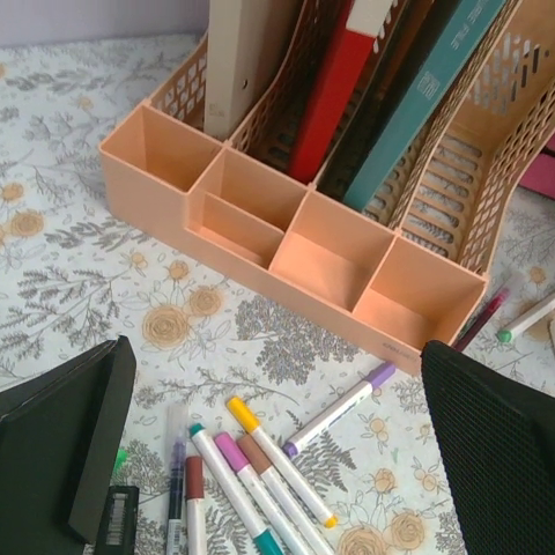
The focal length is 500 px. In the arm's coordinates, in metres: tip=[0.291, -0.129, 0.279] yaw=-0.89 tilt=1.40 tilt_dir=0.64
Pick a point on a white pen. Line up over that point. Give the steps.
White pen: pixel (248, 444)
Spot straight below the gripper: (214, 478)
Error right in the image ≈ 0.024 m
Error up in the image ≈ 0.025 m
Image right, in the arm's axes = (cos(yaw), sin(yaw)) = (cos(-0.89), sin(-0.89)) = (0.629, -0.777)
Image up, in the arm's axes = (-sin(yaw), cos(yaw)) = (0.777, 0.629)
Move = error right · image right + error up · image up = 0.024 · (0.629, -0.777) + 0.025 · (0.777, 0.629) = (0.035, -0.003) m
Goal = tip + move = (0.291, -0.129) + (0.035, -0.003) = (0.326, -0.132) m
Length of the move = √(0.035² + (-0.003)²) = 0.035 m
Lined up already (within 0.02 m)? 0.035 ≥ 0.02, so no
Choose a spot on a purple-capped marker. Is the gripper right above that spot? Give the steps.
Purple-capped marker: pixel (379, 375)
Spot straight below the gripper: (214, 478)
Error right in the image ≈ 0.137 m
Error up in the image ≈ 0.087 m
Image right, in the arm's axes = (cos(yaw), sin(yaw)) = (cos(-0.89), sin(-0.89)) = (0.629, -0.777)
Image up, in the arm's axes = (-sin(yaw), cos(yaw)) = (0.777, 0.629)
Move = error right · image right + error up · image up = 0.137 · (0.629, -0.777) + 0.087 · (0.777, 0.629) = (0.154, -0.052) m
Goal = tip + move = (0.291, -0.129) + (0.154, -0.052) = (0.445, -0.181) m
Length of the move = √(0.154² + (-0.052)²) = 0.163 m
Lined up (within 0.02 m)? 0.163 ≥ 0.02, so no
